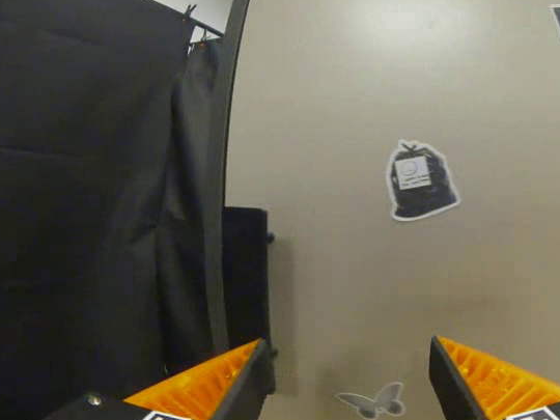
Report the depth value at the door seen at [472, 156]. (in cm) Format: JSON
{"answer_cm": 17.0}

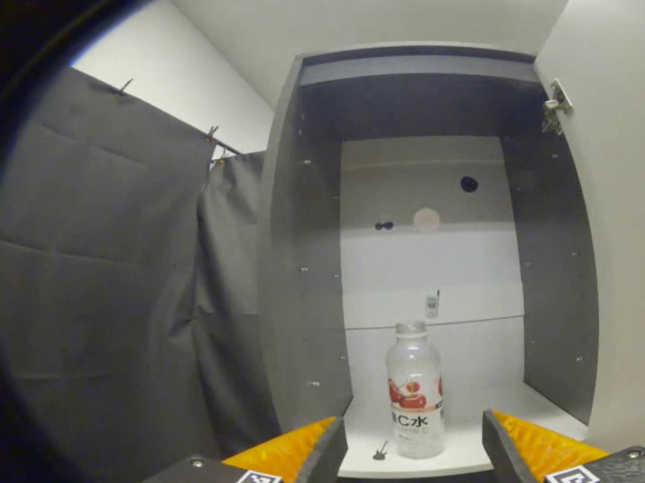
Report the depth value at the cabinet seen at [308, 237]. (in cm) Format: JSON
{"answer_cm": 40.5}

